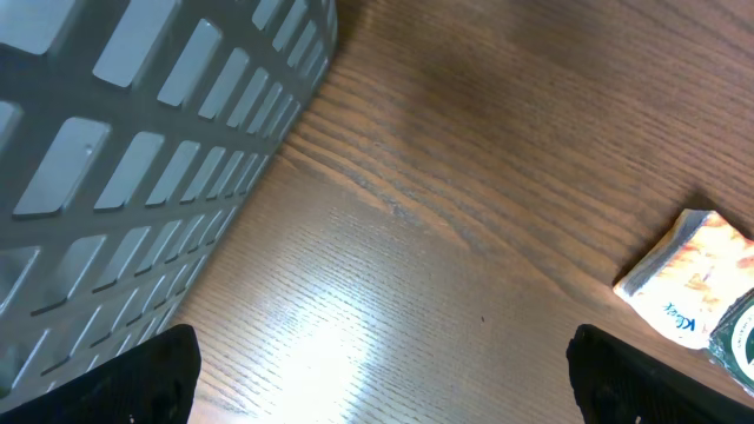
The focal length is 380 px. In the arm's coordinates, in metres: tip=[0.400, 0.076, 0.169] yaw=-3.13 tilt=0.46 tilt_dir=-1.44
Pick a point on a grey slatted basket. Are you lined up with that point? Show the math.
Grey slatted basket: pixel (158, 88)
Going straight down, the gripper lands at: (393, 259)
Gap right in the picture ≈ -0.068 m
Gap up in the picture ≈ 0.071 m
Picture right, in the arm's axes = (cos(yaw), sin(yaw)) = (cos(-3.13), sin(-3.13)) = (-1.000, -0.012)
Picture up, in the arm's axes = (-sin(yaw), cos(yaw)) = (0.012, -1.000)
Move = gap right × picture right + gap up × picture up = -0.068 × (-1.000, -0.012) + 0.071 × (0.012, -1.000) = (0.069, -0.070) m
Target = tip + move = (0.400, 0.076) + (0.069, -0.070) = (0.469, 0.006) m
Length of the move = √(0.069² + (-0.070)²) = 0.098 m
Lined up (within 0.02 m)? 0.098 ≥ 0.02, so no
